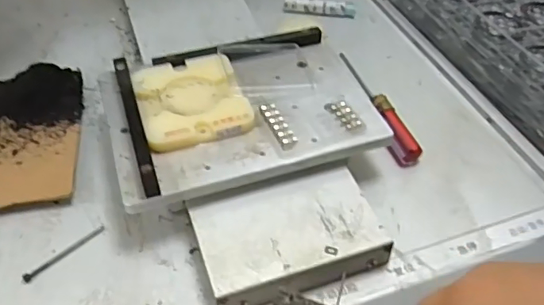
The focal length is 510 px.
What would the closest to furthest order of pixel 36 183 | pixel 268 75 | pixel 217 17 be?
pixel 36 183 < pixel 268 75 < pixel 217 17

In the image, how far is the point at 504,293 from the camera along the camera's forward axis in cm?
18.2

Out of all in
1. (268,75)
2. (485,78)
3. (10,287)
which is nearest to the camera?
(10,287)

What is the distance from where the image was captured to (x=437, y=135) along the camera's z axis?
17.01 inches

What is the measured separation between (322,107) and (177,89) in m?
0.116

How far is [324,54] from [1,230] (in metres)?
0.293

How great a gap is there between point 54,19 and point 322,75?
33.0 cm

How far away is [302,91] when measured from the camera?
0.418 metres

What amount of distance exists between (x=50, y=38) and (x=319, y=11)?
291 millimetres

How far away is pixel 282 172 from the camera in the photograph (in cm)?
36.2

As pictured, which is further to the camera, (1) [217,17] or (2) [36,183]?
(1) [217,17]

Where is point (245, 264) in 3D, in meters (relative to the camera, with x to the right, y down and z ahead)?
(-0.016, 0.071, 0.324)

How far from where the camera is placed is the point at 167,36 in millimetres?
512

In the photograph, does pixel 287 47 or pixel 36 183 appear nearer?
pixel 36 183

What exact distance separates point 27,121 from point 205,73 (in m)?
0.156

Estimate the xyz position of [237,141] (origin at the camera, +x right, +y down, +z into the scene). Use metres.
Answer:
(-0.025, -0.008, 0.375)

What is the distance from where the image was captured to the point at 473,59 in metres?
0.497

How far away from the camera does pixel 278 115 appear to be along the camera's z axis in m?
0.388

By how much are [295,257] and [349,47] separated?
0.903ft

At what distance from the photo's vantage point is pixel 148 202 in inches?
13.31

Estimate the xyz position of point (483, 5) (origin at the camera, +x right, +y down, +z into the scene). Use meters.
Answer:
(0.215, -0.150, 0.518)

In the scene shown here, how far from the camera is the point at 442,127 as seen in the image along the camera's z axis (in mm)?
438
